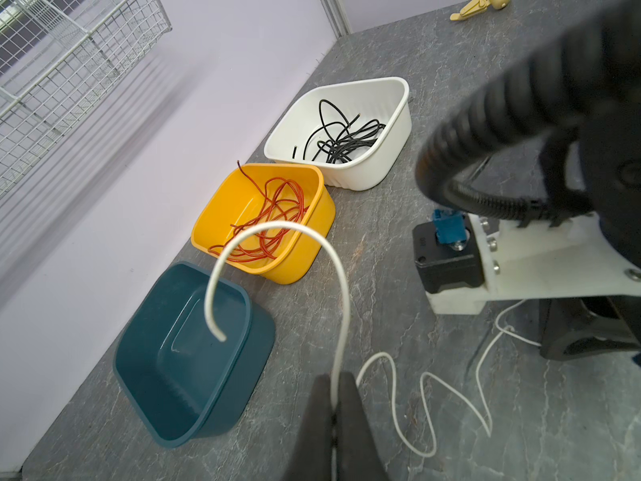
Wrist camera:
Range to the teal bin at <164, 365> (cm)? -> around 43.1cm
How far is the spot at <120, 211> from me, looking through this camera (cm)? -> around 54.5cm
camera to the spot at <115, 196> distance pls
[cm] -> around 53.5cm
Need the closer of the spot at <410, 170> and the spot at <462, 348> to the camera. -> the spot at <462, 348>
How far away does the spot at <611, 399> sit from the point where this was shot (cm)? -> around 18.1cm
The spot at <120, 211> to the teal bin at <164, 365>, how far (cm)? -> around 30.3cm
